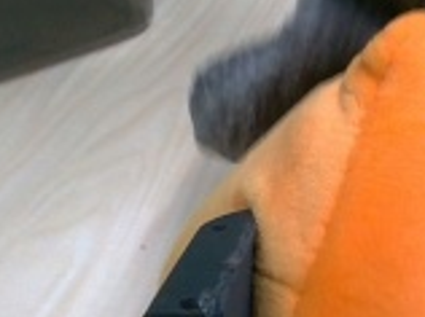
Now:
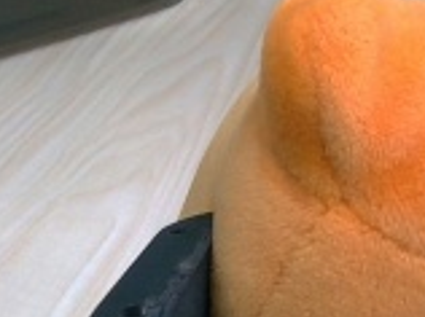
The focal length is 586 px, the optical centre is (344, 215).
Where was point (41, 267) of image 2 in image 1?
[0, 306]
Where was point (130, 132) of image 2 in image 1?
[91, 167]
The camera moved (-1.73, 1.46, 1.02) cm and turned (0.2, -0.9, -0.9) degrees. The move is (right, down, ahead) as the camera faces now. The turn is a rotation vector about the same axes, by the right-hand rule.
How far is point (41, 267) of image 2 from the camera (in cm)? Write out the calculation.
In image 1: (0, 306)
Lens distortion: small
Without the rotation = (0, 306) rotated by (-0.2, 0.9, 0.9) degrees = (11, 302)
Disparity in y = 302 - 267 = 35 px
Pixels from centre = 302 - 215 = 87 px
Depth = (focal length · move down - pixels from centre · move ahead) / disparity = (586 · 1.46 - 87 · 1.02) / 35 = (855.56 - 88.74) / 35 = 766.82 / 35 = 21.9 cm
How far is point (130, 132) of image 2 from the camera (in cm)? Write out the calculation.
In image 1: (91, 167)
Lens distortion: small
Without the rotation = (91, 167) rotated by (-0.2, 0.9, 0.9) degrees = (103, 166)
Disparity in y = 166 - 132 = 34 px
Pixels from centre = 166 - 215 = -49 px
Depth = (focal length · move down - pixels from centre · move ahead) / disparity = (586 · 1.46 - (-49) · 1.02) / 34 = (855.56 - (-49.98)) / 34 = 905.54 / 34 = 26.6 cm
